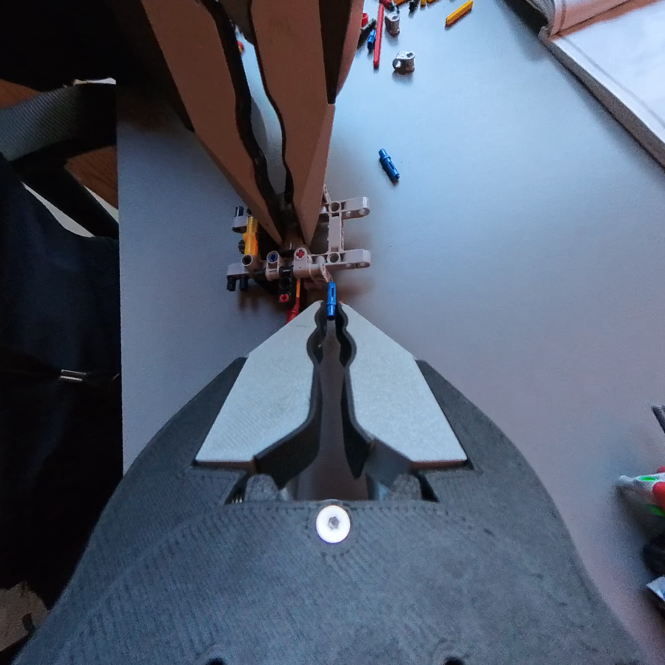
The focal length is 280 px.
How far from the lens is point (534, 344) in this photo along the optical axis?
0.453 feet

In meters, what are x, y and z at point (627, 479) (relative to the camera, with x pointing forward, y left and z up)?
(0.112, -0.118, -0.059)

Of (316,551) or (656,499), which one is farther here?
(656,499)

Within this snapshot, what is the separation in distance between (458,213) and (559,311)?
0.08m

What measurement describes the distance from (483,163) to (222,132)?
0.492 ft

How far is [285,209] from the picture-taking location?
15.7 cm

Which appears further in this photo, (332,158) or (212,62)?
(332,158)

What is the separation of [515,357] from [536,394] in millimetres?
19

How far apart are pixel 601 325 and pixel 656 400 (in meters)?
0.04

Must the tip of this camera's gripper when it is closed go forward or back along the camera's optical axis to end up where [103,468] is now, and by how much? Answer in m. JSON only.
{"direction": "forward", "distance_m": 0.088}

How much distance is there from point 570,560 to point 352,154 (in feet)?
0.72

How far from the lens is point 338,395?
0.15 m

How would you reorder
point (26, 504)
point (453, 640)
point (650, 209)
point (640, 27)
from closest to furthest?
point (453, 640)
point (650, 209)
point (640, 27)
point (26, 504)

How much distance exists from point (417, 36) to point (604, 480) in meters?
0.30

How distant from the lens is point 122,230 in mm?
216

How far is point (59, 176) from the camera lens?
354mm

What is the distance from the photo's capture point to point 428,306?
0.504 ft

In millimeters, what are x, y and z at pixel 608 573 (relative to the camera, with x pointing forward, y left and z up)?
(110, -109, -95)

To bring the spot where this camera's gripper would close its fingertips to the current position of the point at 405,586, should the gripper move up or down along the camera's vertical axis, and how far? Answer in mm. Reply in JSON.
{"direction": "down", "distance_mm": 53}

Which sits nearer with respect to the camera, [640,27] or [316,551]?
[316,551]

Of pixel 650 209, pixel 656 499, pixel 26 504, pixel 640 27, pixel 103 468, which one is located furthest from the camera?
pixel 103 468

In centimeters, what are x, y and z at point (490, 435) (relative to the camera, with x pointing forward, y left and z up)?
(7.1, -4.0, -2.6)

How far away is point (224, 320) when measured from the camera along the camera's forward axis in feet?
0.58

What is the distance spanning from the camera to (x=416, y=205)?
0.17m

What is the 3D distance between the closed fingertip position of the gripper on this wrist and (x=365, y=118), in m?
0.15

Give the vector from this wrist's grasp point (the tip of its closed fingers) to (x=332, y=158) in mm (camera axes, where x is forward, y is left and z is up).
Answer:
(43, -1, 108)

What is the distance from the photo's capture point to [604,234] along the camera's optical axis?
146 millimetres
